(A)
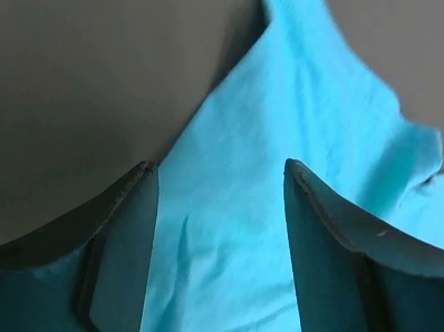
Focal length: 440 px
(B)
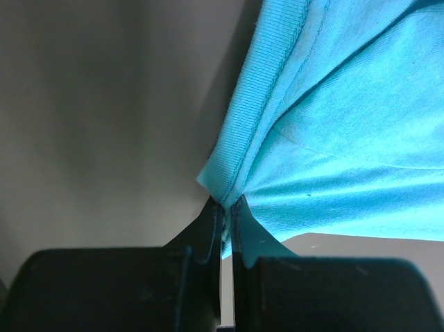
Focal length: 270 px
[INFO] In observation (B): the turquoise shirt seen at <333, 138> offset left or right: Right by 47 mm
